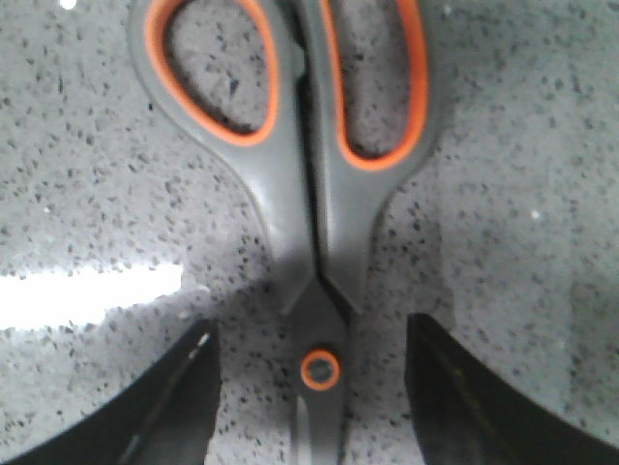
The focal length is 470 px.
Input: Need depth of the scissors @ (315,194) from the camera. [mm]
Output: 125
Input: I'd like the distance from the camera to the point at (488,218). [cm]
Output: 13.7
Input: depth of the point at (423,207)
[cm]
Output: 13.5
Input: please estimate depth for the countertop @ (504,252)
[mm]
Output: 138
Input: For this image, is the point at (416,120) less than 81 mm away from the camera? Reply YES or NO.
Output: NO
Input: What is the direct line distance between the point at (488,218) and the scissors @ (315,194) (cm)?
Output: 5.2
